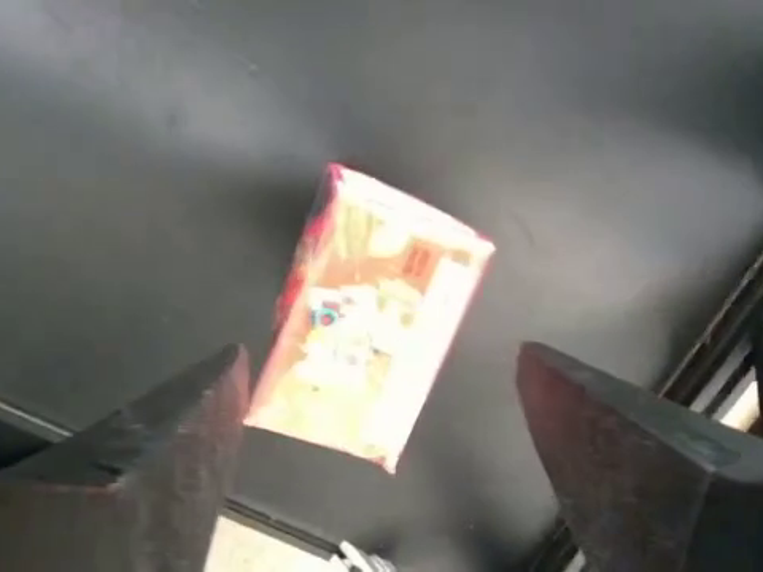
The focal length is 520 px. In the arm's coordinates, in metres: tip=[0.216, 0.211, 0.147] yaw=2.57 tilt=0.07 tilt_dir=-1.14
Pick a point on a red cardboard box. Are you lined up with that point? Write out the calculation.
Red cardboard box: at (390, 262)
Going straight down, the gripper lands at: (394, 325)
Offset right in the image ≈ -0.002 m
Offset up in the image ≈ 0.016 m
Image right, in the arm's axes = (cos(yaw), sin(yaw)) = (cos(2.57), sin(2.57)) = (-0.841, 0.541)
Image up, in the arm's axes = (-sin(yaw), cos(yaw)) = (-0.541, -0.841)
Move = offset right · image right + offset up · image up = -0.002 · (-0.841, 0.541) + 0.016 · (-0.541, -0.841) = (-0.007, -0.015) m
Goal = tip + move = (0.216, 0.211) + (-0.007, -0.015) = (0.209, 0.196) m
Length of the move = √((-0.007)² + (-0.015)²) = 0.017 m
Lined up (within 0.02 m)? 0.017 < 0.02, so yes
